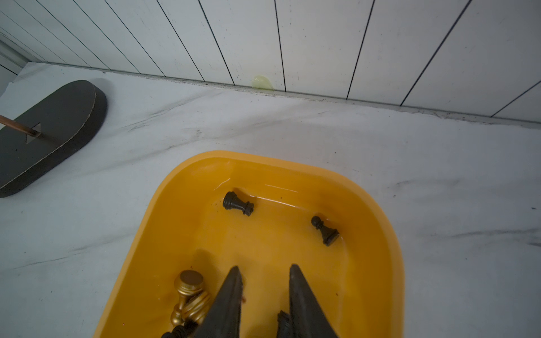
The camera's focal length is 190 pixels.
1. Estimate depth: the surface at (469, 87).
It's roughly 6.5 inches from the lens.
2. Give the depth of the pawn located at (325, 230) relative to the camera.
6.4 inches or so.
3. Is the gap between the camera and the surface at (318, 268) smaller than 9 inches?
Yes.
